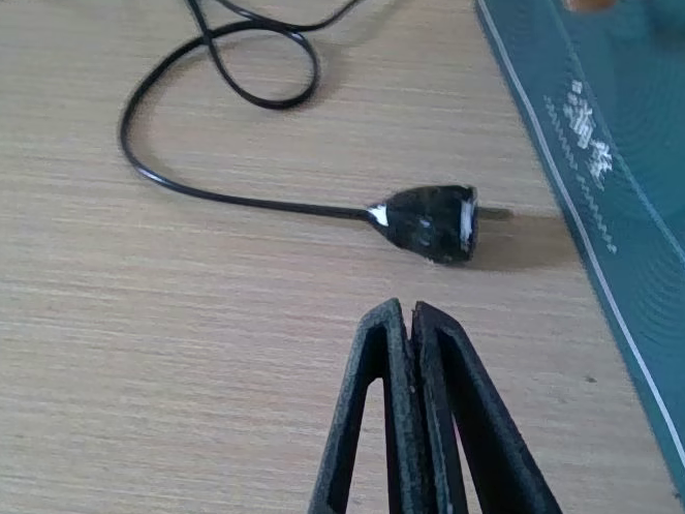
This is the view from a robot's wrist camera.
Question: need width of the black plug
Give it in inches. A rough figure will do. Leave out the unit.
Answer: 1

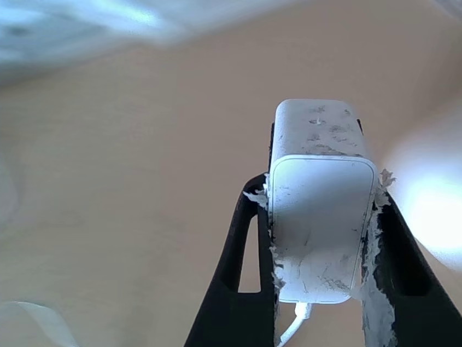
Question: need width of the small white cube adapter
Give it in inches. A rough figure will do. Leave out the unit.
Answer: 1

